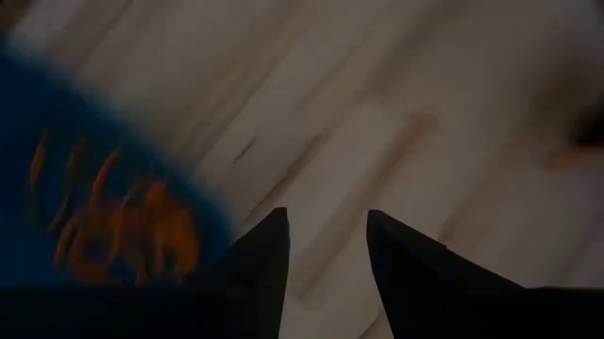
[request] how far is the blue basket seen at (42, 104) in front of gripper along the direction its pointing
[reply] 0.129 m ahead.
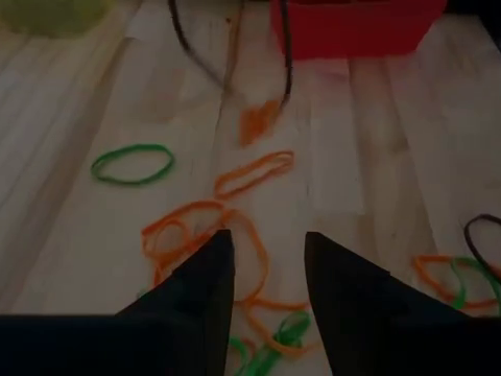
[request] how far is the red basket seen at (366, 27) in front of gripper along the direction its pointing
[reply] 0.317 m ahead.
